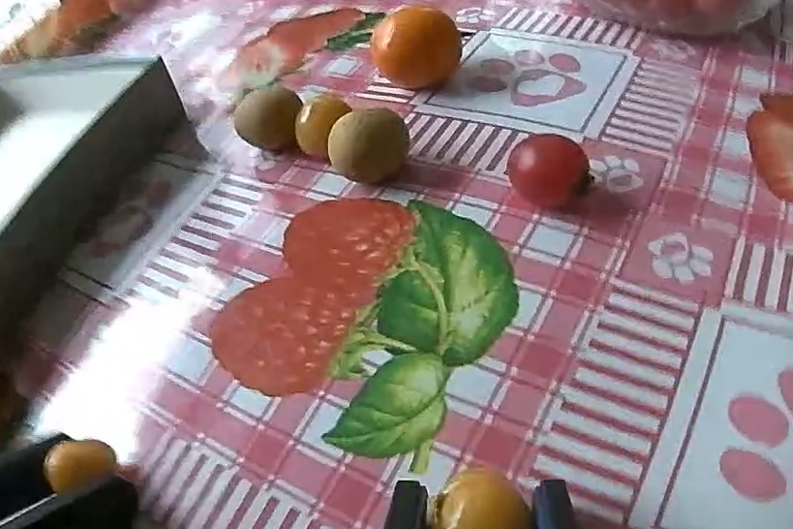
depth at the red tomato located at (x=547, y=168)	16.5 cm
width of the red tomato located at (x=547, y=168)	2.4 cm
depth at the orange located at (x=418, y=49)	20.2 cm
